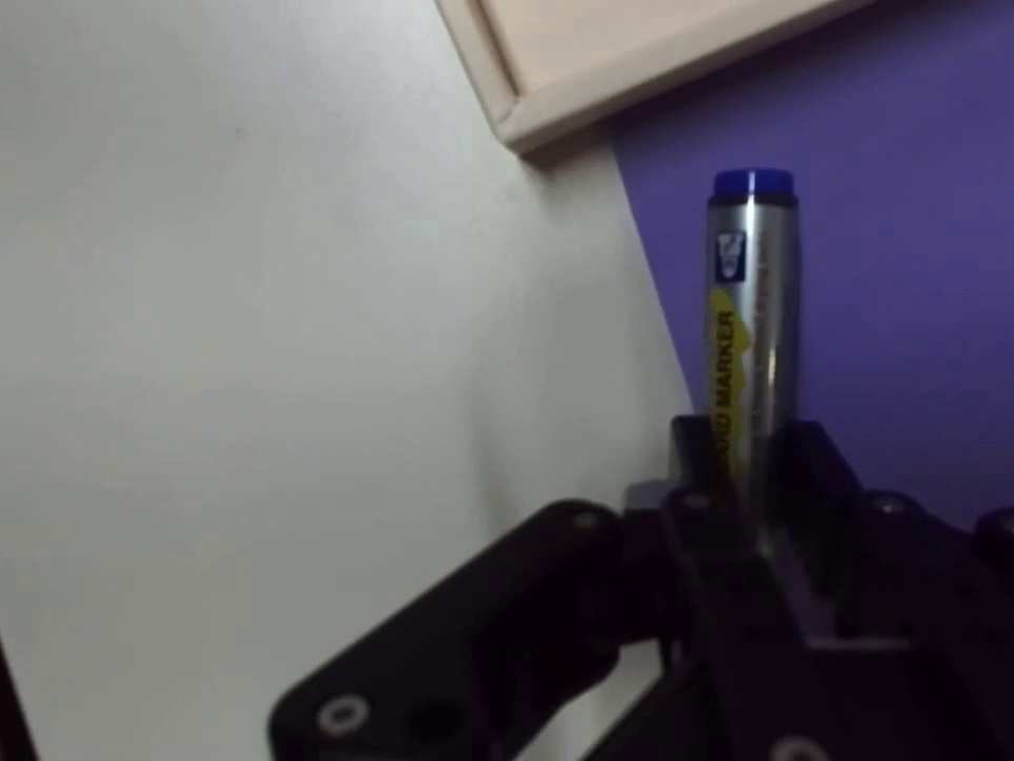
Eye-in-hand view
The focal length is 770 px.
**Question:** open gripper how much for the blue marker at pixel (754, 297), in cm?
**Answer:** 2.0 cm

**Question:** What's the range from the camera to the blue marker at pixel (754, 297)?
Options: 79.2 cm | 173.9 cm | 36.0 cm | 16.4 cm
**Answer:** 16.4 cm

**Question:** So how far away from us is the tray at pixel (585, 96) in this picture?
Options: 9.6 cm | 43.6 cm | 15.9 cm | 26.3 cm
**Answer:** 15.9 cm

